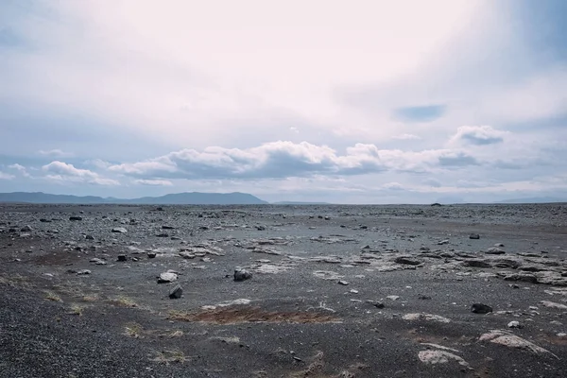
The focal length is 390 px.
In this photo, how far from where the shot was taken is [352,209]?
7250 centimetres

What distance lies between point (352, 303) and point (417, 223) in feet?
93.1

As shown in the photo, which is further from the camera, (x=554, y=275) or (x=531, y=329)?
(x=554, y=275)

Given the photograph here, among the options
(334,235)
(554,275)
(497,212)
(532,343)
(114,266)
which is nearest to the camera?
(532,343)

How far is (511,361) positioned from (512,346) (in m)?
0.50

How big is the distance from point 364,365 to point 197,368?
2885 mm

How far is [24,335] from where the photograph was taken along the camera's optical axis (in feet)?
21.5

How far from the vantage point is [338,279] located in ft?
42.2

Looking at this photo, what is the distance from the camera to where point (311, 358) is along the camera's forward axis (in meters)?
7.20

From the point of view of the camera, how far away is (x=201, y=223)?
32.6m

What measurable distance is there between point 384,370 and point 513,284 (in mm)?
7199

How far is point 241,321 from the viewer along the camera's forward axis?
917 cm

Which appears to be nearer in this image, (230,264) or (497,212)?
(230,264)

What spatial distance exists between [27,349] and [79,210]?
5331cm

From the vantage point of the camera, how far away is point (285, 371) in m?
6.81

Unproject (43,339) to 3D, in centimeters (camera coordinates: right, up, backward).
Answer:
(-400, -252, -659)

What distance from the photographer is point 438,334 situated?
8039mm

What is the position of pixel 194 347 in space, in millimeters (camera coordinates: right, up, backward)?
(-1728, -3063, -7633)

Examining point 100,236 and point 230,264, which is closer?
point 230,264

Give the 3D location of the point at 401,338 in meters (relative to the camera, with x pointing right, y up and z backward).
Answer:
(2.34, -2.97, -7.83)

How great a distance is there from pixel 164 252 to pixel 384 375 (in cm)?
1268

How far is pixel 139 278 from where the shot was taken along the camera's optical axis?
13281 millimetres

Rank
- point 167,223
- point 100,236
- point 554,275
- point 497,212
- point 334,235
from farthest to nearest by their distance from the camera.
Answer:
point 497,212 > point 167,223 > point 334,235 > point 100,236 > point 554,275
